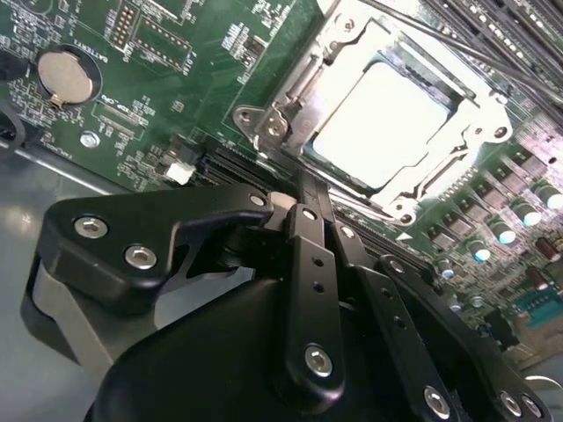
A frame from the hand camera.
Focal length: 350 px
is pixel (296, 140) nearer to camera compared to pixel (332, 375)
no

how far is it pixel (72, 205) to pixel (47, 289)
About 0.7 inches, straight-line.

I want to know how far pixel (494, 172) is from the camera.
It's 6.4 inches away.

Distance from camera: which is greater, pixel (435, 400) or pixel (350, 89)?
The farther one is pixel (350, 89).

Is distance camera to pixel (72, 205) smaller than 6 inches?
yes

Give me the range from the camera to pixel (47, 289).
Around 2.8 inches.

